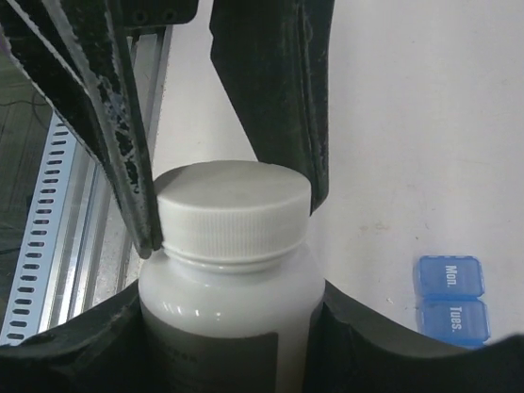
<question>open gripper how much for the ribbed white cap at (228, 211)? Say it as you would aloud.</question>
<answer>Three centimetres.</answer>
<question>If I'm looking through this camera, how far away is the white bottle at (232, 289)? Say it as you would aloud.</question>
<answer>Eight centimetres.</answer>
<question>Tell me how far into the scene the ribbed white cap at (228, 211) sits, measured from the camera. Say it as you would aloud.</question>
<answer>Eight centimetres.</answer>
